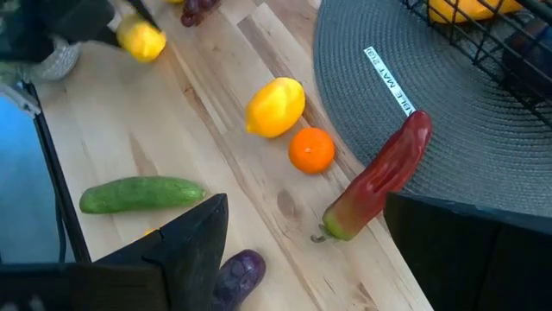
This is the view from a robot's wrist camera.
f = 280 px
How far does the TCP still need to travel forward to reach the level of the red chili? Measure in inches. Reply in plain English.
Something like 4.7 inches.
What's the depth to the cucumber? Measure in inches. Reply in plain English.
Roughly 11.8 inches from the viewpoint.
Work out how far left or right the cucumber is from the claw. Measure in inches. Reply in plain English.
Should be 6.3 inches to the left.
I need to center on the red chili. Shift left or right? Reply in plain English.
Right!
